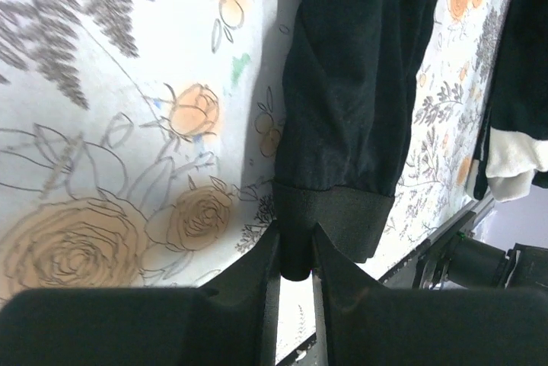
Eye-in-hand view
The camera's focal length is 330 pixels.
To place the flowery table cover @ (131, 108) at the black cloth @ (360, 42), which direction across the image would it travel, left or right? right
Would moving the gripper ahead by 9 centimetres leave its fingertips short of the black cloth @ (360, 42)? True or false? false
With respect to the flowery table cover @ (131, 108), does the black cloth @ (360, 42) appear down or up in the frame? up
